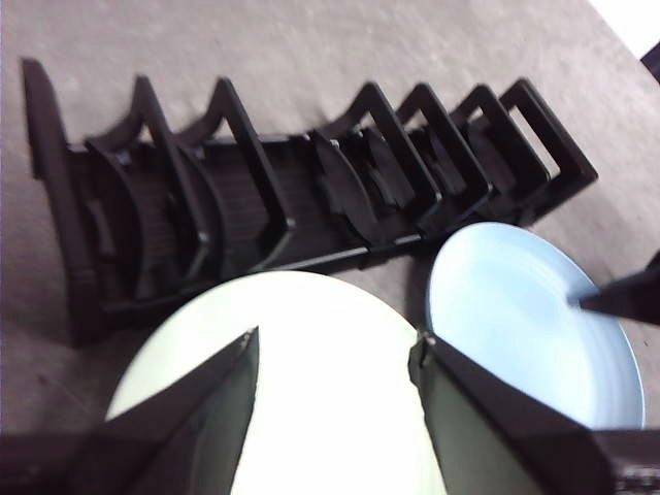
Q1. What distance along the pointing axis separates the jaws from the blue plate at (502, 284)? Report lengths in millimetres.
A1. 246 millimetres

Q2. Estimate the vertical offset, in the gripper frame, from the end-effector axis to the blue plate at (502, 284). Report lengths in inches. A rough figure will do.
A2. down 4 inches

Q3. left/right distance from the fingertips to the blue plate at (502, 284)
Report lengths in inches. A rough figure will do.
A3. right 5 inches

